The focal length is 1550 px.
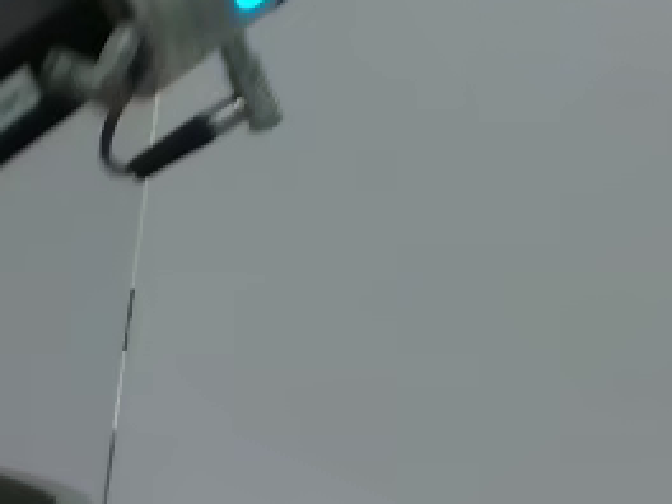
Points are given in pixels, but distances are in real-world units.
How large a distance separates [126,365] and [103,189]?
13.1 centimetres

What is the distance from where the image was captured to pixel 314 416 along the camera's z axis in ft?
3.274

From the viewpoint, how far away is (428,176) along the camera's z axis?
983mm

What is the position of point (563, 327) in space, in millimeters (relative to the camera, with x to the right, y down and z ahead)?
(138, 46, 960)

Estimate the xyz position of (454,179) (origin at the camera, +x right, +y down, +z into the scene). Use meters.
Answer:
(0.074, -0.046, 0.980)

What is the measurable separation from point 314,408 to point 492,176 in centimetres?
18.6

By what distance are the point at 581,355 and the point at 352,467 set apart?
160 millimetres

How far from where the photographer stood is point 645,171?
0.950 metres

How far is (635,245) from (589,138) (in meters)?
0.071

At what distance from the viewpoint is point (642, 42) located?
95.3 cm

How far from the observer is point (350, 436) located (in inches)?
39.04

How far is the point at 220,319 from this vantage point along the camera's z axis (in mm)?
1015

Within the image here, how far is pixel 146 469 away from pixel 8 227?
0.782ft

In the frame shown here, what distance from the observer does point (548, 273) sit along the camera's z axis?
963 millimetres

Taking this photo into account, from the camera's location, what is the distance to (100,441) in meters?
1.023

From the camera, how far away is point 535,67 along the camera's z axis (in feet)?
3.177

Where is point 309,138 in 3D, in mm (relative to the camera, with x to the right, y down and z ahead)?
(-17, -74, 1003)

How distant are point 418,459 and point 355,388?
60mm
